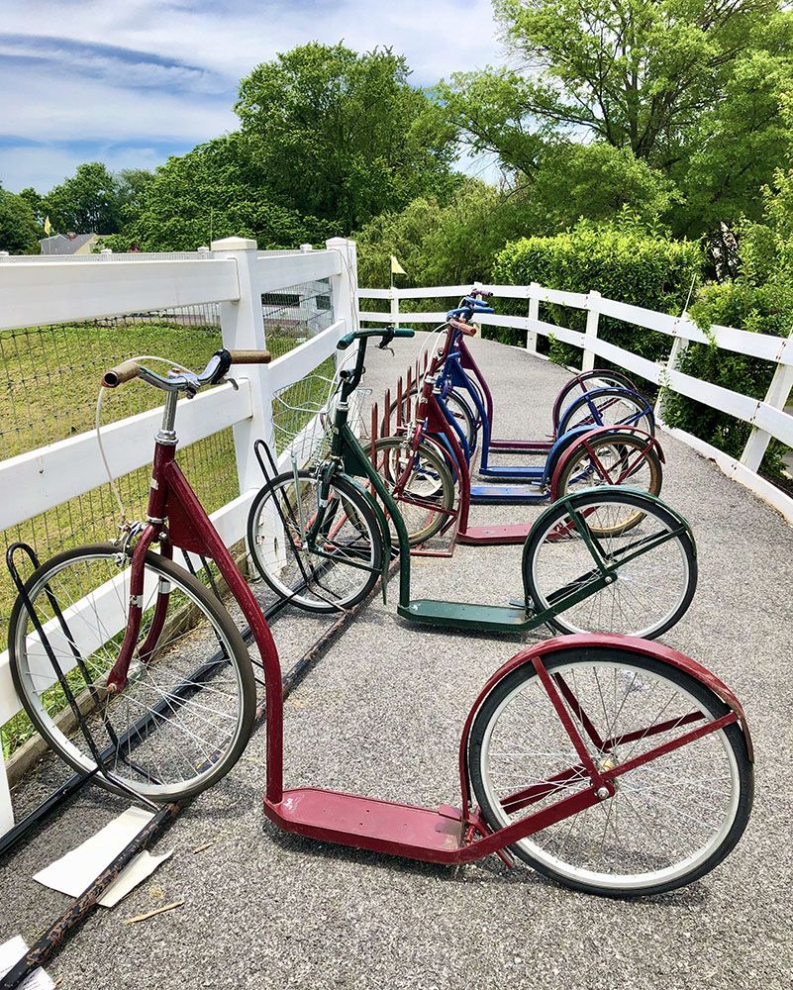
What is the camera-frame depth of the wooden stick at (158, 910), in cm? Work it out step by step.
Opposite edges: (125, 922), (185, 902)
Real size across the view ≈ 18.1 cm
Apparent size = √((185 − 125)² + (922 − 902)²) = 63 px
Focal length ≈ 660 px
Distance = focal length × real size ÷ apparent size = 660 × 18.1 ÷ 63 = 189.6 cm
